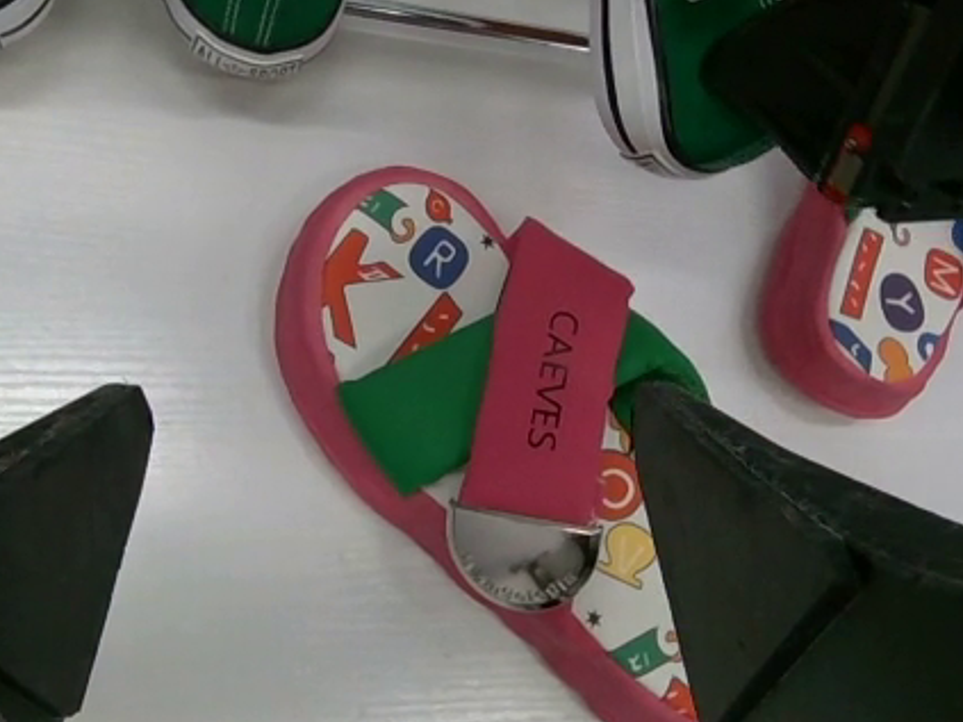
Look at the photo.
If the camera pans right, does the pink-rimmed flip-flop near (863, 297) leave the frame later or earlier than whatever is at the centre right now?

later

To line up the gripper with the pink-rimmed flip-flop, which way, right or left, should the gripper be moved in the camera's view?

right

